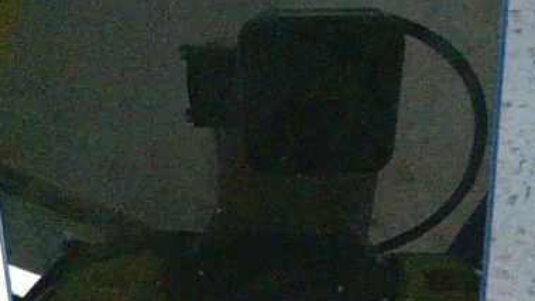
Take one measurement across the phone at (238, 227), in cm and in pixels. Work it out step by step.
Real size: about 6.9 cm
Edges: (2, 231), (486, 224)
Apparent size = sqrt((486 - 2)^2 + (231 - 224)^2) = 484 px
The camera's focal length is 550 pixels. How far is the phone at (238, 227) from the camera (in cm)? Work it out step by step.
Depth = focal length * real size / apparent size = 550 * 6.9 / 484 = 7.8 cm
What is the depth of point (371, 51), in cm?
7.1
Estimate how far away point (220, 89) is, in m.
0.074
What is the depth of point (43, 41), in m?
0.074
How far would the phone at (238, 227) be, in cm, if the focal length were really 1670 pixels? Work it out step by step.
Depth = focal length * real size / apparent size = 1670 * 6.9 / 484 = 23.8 cm
